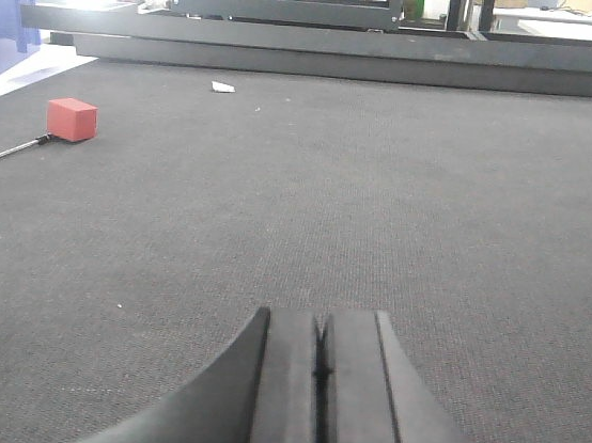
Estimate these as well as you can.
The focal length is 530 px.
Q1. In the real world, how wide is the small red block at pixel 72,117 (m)?
A1. 0.051

Q2. Could you estimate how far the small red block at pixel 72,117 is from the camera (m)?
A2. 0.568

